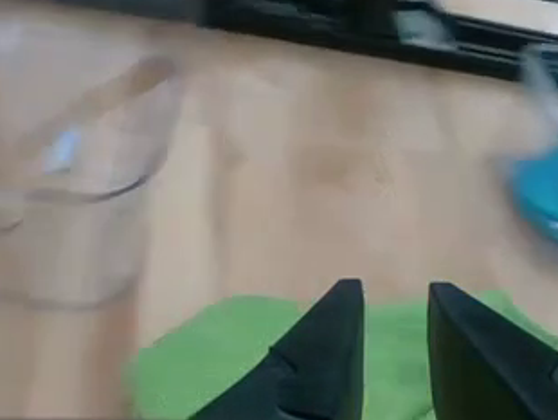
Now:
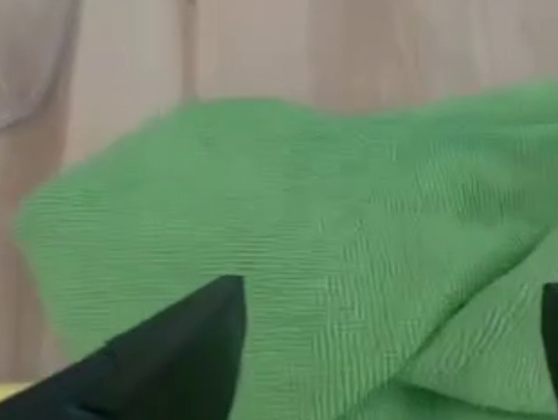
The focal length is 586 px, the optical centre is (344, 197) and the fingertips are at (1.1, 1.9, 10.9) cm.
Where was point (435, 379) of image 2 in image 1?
out of view
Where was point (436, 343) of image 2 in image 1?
out of view
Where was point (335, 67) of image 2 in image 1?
[316, 279]
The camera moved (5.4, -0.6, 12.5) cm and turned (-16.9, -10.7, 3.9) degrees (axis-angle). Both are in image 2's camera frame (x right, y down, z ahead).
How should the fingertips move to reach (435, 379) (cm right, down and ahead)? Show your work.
Match in image 1: out of view, so can't triangulate
Depth by eye ~ 15.7 cm
Right of the camera = (x - centre x) * depth / focal length = (435 - 344) * 15.7 / 586 = 2.4 cm
Down from the camera = (y - centre y) * depth / focal length = (379 - 197) * 15.7 / 586 = 4.9 cm
Offset = (right, down, depth) - fingertips = (2.4, 4.9, 15.7) - (1.1, 1.9, 10.9) = (1.3, 3.0, 4.8) cm
Between the fingers? no
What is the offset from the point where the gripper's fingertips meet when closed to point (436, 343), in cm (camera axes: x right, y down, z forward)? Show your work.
Match in image 1: out of view, so can't triangulate
Depth by eye ~ 15.7 cm
Right of the camera = (x - centre x) * depth / focal length = (436 - 344) * 15.7 / 586 = 2.5 cm
Down from the camera = (y - centre y) * depth / focal length = (343 - 197) * 15.7 / 586 = 3.9 cm
Offset = (right, down, depth) - fingertips = (2.5, 3.9, 15.7) - (1.1, 1.9, 10.9) = (1.4, 2.0, 4.8) cm
Between the fingers? no
